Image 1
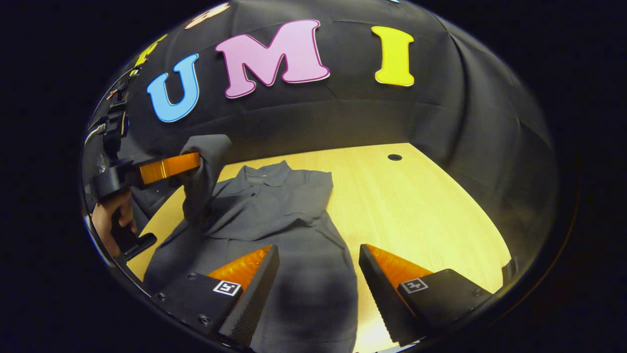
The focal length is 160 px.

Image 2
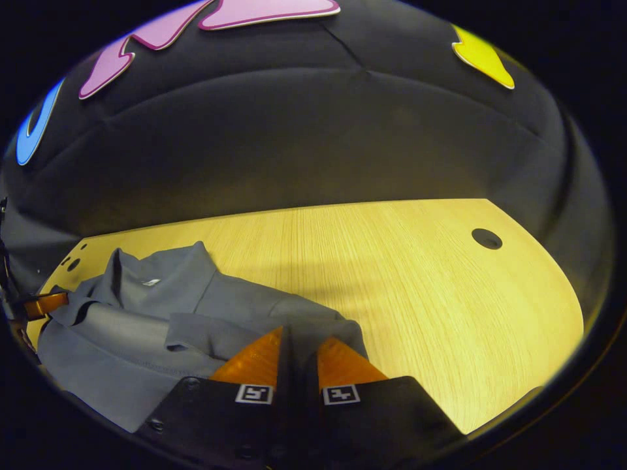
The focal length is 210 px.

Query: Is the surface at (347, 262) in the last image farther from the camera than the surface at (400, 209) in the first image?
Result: no
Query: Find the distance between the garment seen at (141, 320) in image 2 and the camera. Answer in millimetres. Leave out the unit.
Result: 142
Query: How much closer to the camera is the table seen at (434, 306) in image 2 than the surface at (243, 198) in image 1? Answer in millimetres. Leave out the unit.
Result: 296
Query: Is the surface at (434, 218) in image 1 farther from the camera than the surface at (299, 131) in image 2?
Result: yes
